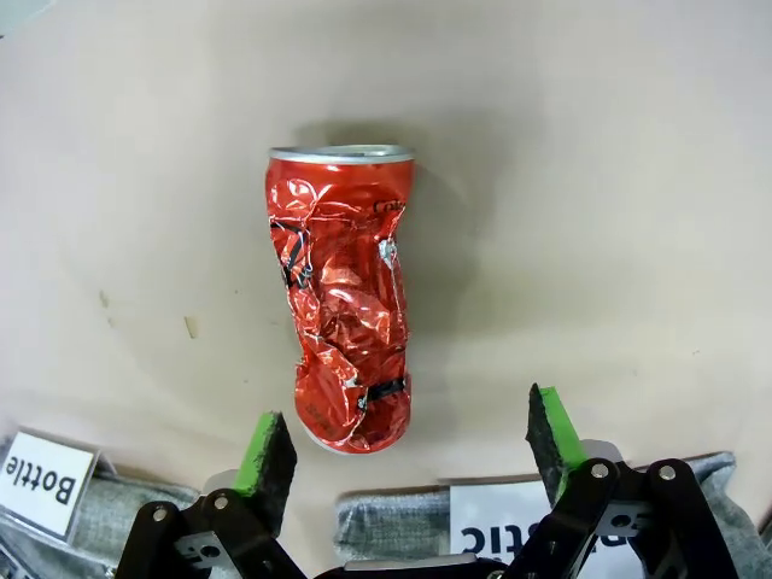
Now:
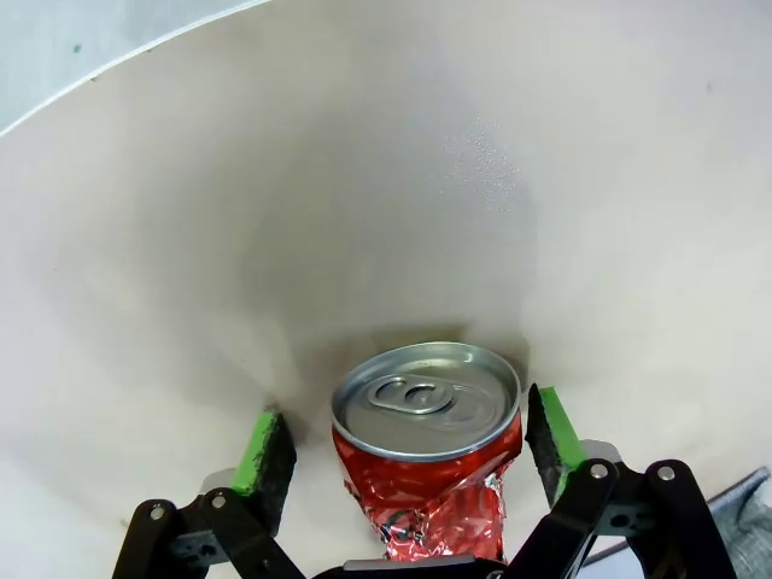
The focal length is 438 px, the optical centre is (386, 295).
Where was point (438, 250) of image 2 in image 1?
[386, 73]
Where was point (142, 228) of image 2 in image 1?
[191, 36]
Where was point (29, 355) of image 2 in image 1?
[82, 128]
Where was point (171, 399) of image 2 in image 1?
[174, 169]
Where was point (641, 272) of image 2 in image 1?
[567, 133]
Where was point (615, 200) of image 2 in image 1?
[541, 64]
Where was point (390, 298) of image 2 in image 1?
[345, 104]
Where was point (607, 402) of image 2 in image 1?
[533, 261]
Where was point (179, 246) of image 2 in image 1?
[211, 49]
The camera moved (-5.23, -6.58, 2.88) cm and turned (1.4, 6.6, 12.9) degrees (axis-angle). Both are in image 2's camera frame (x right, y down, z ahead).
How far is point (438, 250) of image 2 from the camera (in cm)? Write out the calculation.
Match in image 1: (386, 73)
Lens distortion: too large to triangulate
Depth ≈ 12.8 cm
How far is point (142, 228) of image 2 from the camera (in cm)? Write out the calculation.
Match in image 1: (191, 36)
Lens distortion: too large to triangulate
Depth ≈ 11.6 cm
